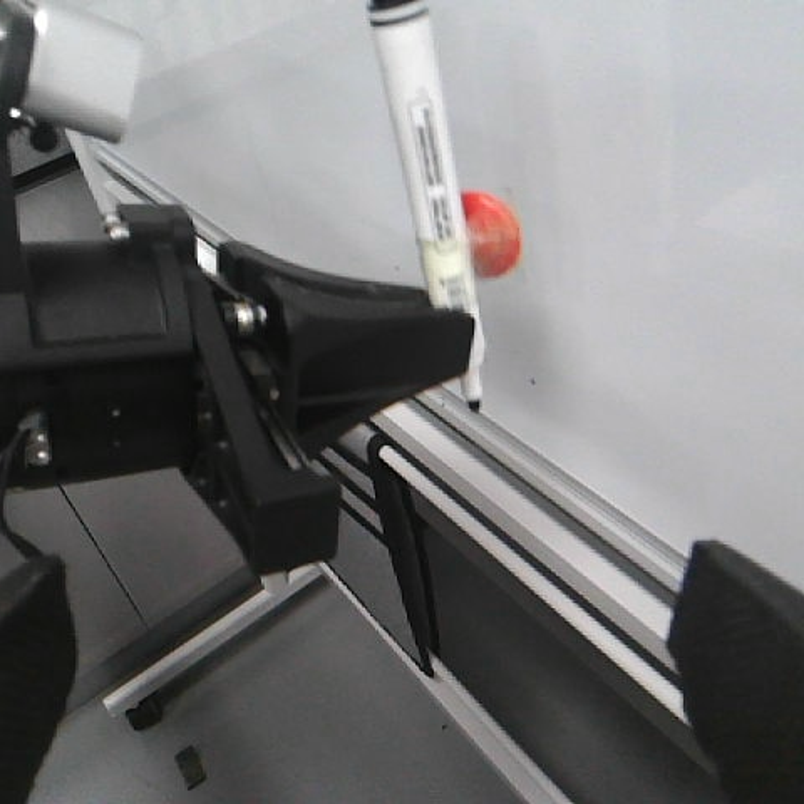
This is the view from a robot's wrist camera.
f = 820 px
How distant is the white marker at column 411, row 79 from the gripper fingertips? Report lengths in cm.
15.3
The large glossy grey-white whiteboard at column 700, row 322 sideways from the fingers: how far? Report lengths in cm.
9.7 to the right
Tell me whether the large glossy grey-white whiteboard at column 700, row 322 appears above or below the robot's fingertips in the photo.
above
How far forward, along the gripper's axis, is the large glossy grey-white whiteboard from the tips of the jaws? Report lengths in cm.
13.9
